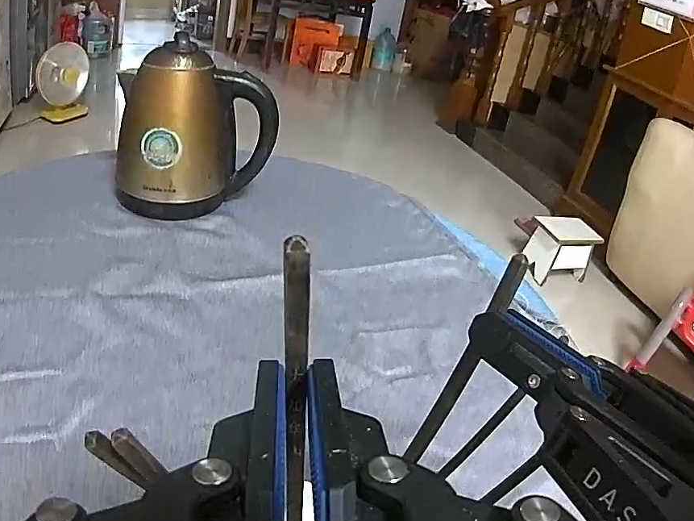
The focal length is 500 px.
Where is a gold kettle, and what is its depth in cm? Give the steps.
Position in the image: (177, 139)
Edge pixels: (194, 216), (200, 48)
Span in the image = √((200 - 194)² + (216 - 48)²) = 168 px
Actual span ≈ 21.2 cm
Distance from the camera = focal length × actual span / span in the image = 500 × 21.2 / 168 = 63.1 cm
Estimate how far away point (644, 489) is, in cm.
8.1
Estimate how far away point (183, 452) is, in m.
0.348
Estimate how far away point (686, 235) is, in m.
1.362
